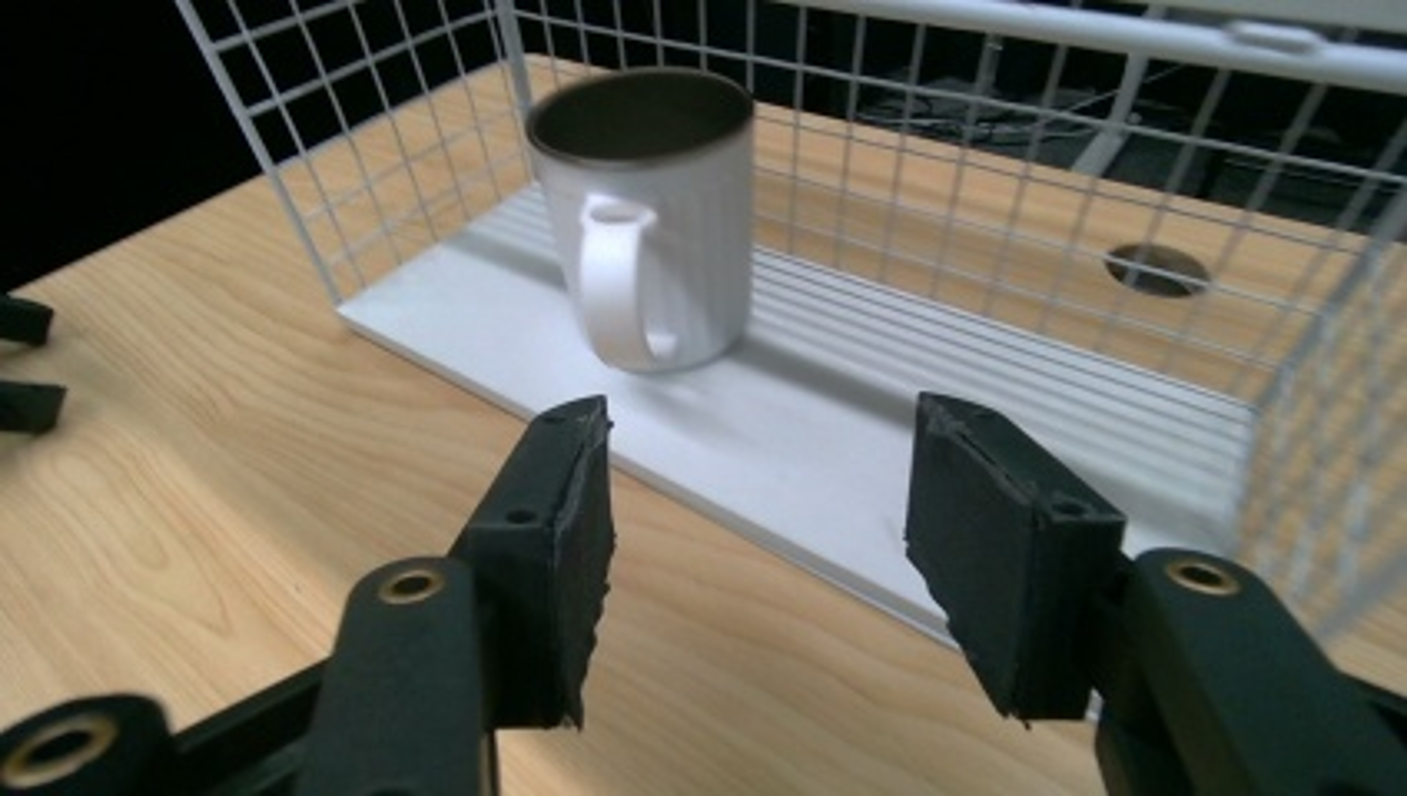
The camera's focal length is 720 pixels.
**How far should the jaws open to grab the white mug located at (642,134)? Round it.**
The white mug located at (642,134) is roughly 8 cm across.

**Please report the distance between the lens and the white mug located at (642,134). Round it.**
From the look of it, the white mug located at (642,134) is 31 cm from the camera.

